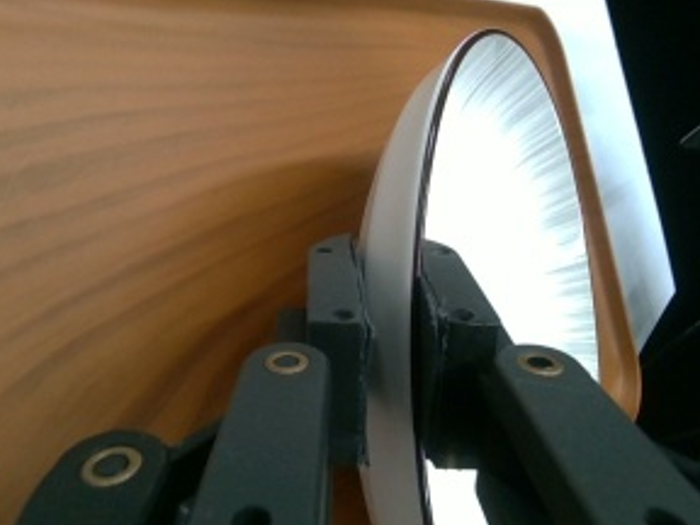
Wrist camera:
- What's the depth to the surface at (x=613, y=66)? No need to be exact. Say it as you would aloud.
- forty-eight centimetres
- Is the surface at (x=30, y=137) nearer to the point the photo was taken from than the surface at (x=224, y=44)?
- yes
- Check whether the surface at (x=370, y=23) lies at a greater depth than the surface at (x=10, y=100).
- yes
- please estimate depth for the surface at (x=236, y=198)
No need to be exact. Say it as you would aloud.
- fourteen centimetres
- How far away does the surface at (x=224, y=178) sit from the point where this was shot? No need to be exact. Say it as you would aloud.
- fourteen centimetres
